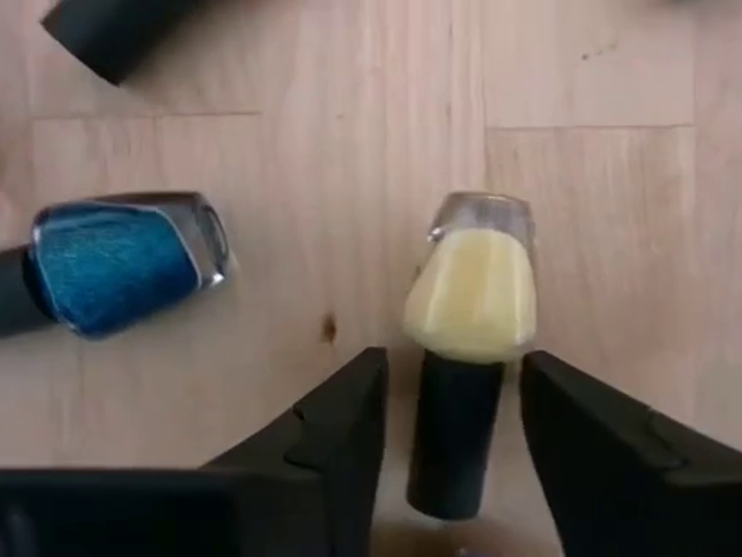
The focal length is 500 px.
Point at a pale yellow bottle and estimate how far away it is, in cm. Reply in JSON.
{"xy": [469, 317], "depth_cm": 8.4}
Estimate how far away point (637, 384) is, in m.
0.102
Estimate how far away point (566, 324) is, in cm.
10.0
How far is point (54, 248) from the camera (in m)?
0.080
